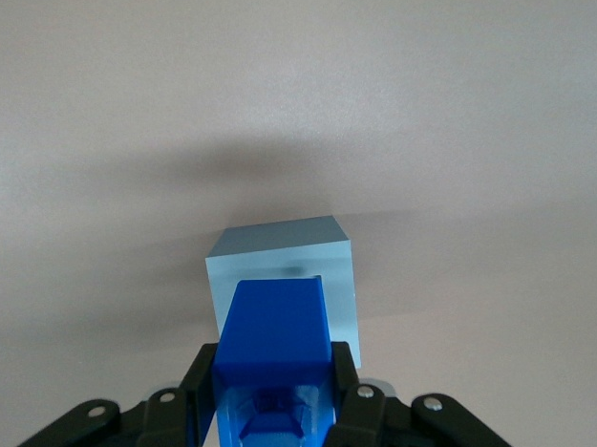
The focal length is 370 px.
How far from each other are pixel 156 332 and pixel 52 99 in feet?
0.664

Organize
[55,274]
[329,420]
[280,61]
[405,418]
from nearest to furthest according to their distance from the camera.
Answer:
[405,418], [329,420], [280,61], [55,274]

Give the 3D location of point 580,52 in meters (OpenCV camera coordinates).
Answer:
(0.217, -0.132, 0.280)

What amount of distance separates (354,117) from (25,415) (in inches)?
15.36

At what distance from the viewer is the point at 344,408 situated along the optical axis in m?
0.098

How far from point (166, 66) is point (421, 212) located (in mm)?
229

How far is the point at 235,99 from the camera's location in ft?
0.918

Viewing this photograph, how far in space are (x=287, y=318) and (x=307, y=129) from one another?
0.557 feet

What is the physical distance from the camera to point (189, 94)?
0.912ft

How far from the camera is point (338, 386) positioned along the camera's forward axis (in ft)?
0.370

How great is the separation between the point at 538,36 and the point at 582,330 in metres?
0.258

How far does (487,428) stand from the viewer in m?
0.088

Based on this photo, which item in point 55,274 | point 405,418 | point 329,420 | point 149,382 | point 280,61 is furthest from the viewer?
point 149,382

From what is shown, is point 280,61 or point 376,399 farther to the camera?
point 280,61

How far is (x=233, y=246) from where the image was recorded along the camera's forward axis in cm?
24.2

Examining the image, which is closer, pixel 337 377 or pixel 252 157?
pixel 337 377

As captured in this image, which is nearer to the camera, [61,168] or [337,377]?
[337,377]

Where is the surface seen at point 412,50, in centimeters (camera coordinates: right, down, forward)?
(8.6, -13.1, 27.6)

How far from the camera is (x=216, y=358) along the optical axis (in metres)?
0.133

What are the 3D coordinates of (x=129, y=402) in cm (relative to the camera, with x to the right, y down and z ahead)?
(-15.4, 16.3, 33.2)

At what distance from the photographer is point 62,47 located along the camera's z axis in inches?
10.57

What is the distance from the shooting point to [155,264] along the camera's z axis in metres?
0.305

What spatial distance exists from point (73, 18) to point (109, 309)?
227mm
